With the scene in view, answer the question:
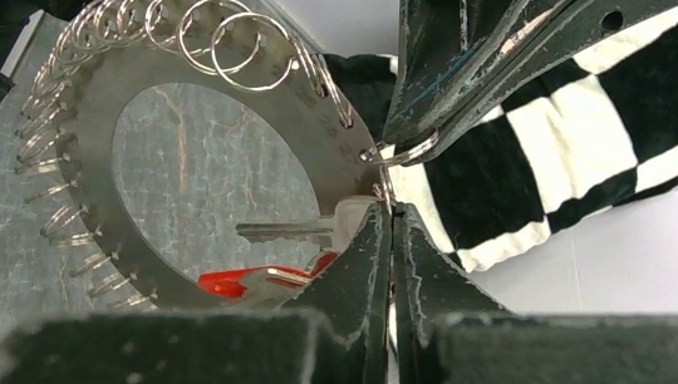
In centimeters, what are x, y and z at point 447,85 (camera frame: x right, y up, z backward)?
(3.2, 3.1, -15.5)

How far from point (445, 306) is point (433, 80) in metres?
0.10

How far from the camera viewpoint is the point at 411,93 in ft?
0.53

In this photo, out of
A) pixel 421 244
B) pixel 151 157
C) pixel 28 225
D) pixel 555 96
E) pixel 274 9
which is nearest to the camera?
pixel 421 244

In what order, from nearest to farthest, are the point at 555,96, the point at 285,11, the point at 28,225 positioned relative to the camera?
the point at 28,225 < the point at 555,96 < the point at 285,11

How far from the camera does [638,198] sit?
0.82 meters

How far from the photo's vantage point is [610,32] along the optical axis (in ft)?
0.54

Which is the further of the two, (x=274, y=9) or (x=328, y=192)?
(x=274, y=9)

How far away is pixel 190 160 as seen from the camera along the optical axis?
0.55m

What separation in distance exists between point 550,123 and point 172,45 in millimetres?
589

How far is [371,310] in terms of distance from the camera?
0.08 m

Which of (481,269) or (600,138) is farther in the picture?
(481,269)

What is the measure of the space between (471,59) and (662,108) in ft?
2.04

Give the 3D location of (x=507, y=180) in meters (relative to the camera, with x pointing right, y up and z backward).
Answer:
(0.216, 0.015, -0.674)

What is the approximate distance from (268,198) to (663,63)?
1.679 feet

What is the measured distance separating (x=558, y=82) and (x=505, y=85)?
1.817 ft

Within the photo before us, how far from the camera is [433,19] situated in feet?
0.60

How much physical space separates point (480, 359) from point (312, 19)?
2.704 feet

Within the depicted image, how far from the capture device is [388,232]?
0.392 feet

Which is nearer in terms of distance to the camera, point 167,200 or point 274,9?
point 167,200

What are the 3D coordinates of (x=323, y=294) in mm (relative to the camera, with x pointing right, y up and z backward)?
(-2, -16, -87)

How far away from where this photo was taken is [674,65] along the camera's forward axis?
62.7cm

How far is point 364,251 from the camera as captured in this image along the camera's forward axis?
106 millimetres
